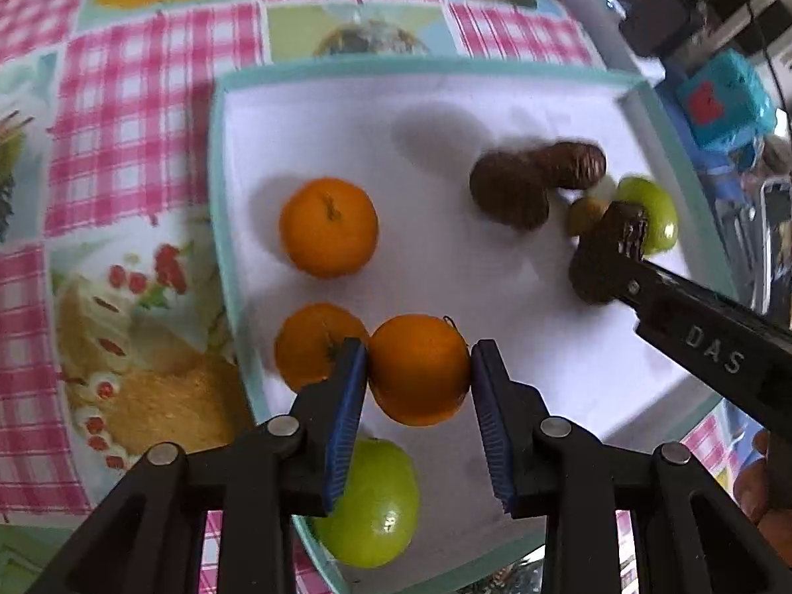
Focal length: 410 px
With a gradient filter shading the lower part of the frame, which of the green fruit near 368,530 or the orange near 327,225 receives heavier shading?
The green fruit.
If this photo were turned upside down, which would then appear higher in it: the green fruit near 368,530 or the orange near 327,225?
The green fruit.
